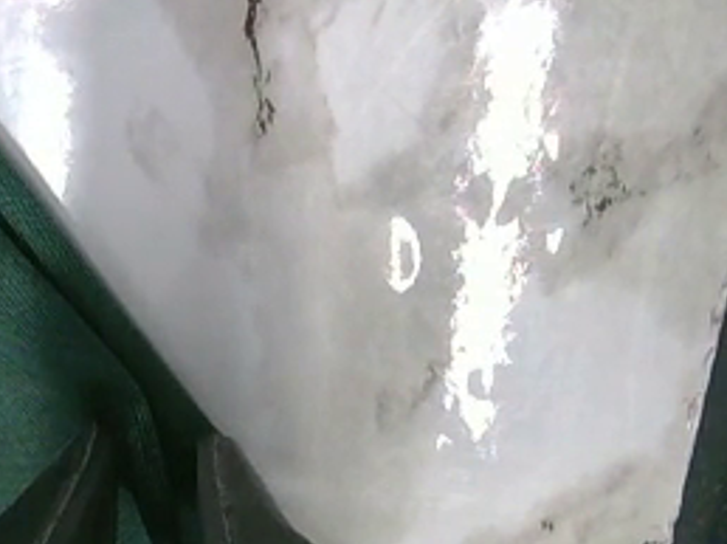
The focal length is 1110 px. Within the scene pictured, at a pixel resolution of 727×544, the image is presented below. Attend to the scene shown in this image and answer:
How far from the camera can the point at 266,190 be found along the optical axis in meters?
0.14

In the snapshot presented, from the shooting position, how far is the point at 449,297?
0.15m

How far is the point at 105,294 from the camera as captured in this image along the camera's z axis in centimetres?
14.0

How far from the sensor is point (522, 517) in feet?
0.52

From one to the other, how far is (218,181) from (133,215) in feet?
0.04

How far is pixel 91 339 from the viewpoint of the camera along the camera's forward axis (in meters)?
0.14

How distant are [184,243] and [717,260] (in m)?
0.07

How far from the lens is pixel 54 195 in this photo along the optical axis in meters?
0.14

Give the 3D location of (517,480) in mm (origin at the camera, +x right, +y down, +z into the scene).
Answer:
(21, 29, 157)

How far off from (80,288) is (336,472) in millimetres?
44

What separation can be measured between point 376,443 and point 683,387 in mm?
41

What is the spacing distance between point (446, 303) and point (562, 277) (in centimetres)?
1.5

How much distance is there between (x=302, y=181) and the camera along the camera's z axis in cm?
13.8

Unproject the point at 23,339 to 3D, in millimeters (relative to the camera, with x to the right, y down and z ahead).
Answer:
(-44, 9, 139)

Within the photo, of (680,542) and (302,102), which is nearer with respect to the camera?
(302,102)

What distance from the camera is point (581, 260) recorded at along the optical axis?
0.477 ft

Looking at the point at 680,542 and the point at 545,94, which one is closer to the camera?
the point at 545,94

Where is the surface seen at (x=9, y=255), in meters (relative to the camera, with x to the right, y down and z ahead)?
(-0.045, -0.002, 0.136)

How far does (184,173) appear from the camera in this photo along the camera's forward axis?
0.14m

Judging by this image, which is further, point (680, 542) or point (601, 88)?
point (680, 542)
